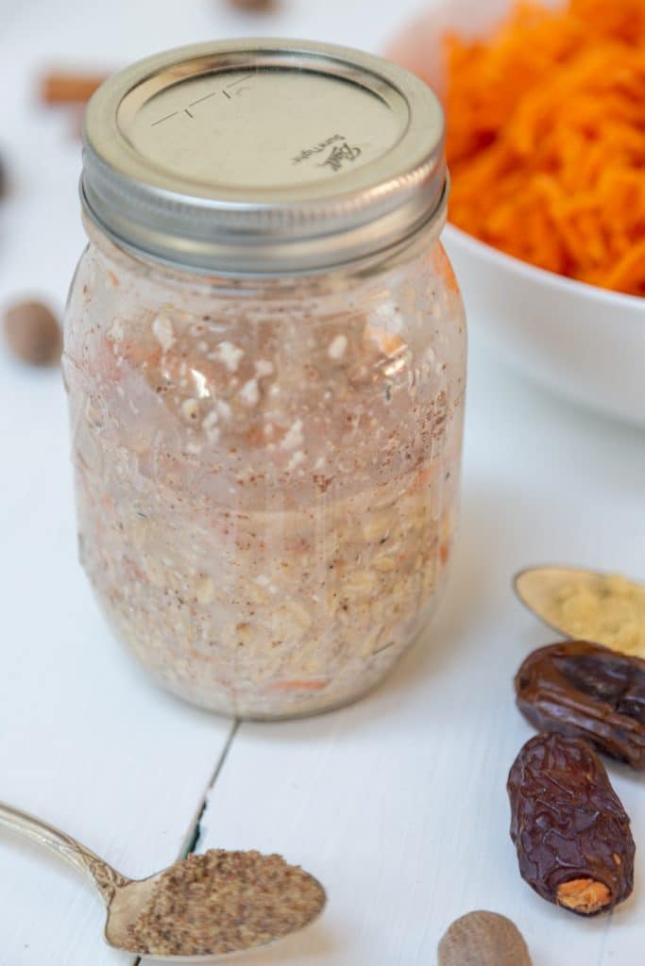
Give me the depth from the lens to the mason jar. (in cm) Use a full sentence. The mason jar appears at a camera distance of 39.2 cm.
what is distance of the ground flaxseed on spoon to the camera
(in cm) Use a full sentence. The camera sees the ground flaxseed on spoon at a depth of 39.6 cm.
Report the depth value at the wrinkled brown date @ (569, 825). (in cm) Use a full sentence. Seen from the camera, the wrinkled brown date @ (569, 825) lies at a depth of 40.3 cm.
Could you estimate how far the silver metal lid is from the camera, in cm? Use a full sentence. Along the camera's viewing axis, the silver metal lid is 39.2 cm out.
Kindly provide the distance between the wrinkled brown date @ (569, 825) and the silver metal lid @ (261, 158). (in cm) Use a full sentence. Measured in 3D, the distance from the wrinkled brown date @ (569, 825) to the silver metal lid @ (261, 158) is 14.7 cm.
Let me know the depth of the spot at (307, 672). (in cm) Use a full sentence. Seen from the camera, the spot at (307, 672) lies at a depth of 43.0 cm.
